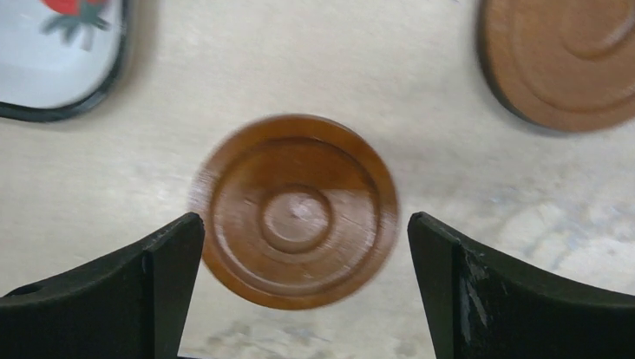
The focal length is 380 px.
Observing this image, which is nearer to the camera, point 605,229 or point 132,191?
point 132,191

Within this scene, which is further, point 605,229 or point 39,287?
point 605,229

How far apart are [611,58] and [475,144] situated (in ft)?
0.234

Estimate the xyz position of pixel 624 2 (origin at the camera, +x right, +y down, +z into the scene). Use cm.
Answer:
(14.1, -8.1, 17.5)

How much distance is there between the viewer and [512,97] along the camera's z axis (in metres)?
0.181

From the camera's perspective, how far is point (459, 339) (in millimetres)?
102

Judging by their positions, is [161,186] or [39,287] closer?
[39,287]

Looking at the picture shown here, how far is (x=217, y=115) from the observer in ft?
0.620

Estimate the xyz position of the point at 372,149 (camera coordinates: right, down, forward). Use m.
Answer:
(0.028, -0.016, 0.197)

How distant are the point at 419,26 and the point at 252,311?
182mm

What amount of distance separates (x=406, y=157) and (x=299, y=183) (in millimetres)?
58

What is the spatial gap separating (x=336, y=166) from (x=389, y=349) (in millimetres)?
128

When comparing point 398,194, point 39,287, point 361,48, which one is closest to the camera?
point 39,287

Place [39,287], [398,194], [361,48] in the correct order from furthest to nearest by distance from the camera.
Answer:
[398,194]
[361,48]
[39,287]

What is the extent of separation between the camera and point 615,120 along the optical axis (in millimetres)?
188

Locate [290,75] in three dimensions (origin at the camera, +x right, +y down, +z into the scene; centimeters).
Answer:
(-1.4, -5.1, 18.5)

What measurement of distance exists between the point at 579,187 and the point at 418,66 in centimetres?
11.6

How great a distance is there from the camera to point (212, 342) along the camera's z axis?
232mm

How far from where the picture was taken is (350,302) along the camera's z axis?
0.745ft

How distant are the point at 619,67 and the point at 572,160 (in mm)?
50

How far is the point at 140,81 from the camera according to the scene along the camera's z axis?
0.182 metres

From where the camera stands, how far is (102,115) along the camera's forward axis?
18.6 cm

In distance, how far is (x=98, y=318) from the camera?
0.247 ft
